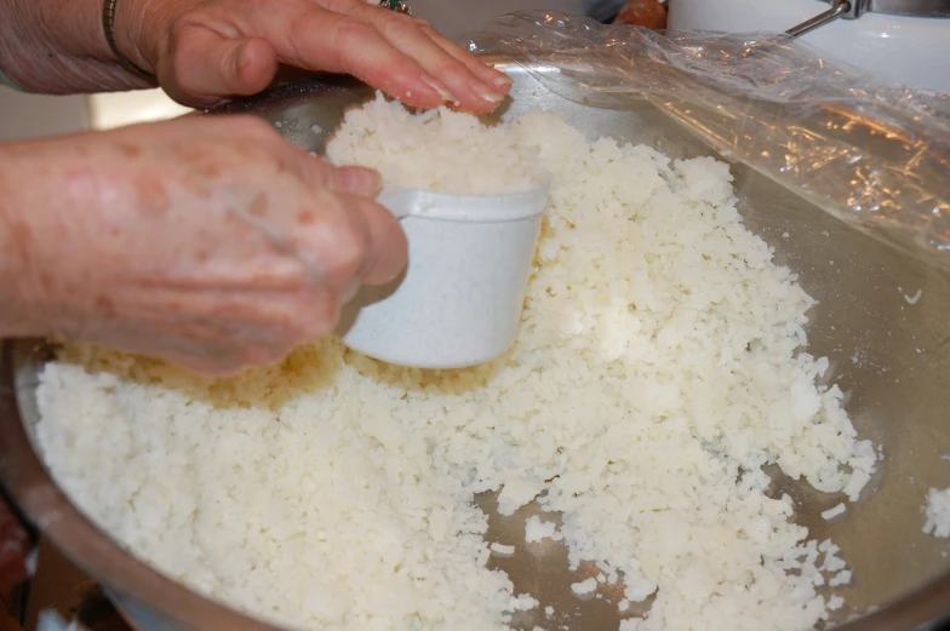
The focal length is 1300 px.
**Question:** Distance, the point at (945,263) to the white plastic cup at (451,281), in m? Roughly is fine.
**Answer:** 0.21 metres

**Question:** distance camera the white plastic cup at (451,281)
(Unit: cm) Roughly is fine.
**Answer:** 52 centimetres

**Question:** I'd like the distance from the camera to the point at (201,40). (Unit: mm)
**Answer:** 581 millimetres

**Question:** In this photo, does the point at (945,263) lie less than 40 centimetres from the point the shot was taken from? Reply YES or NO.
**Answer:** NO

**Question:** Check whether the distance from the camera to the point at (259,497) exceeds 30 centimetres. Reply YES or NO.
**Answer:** YES

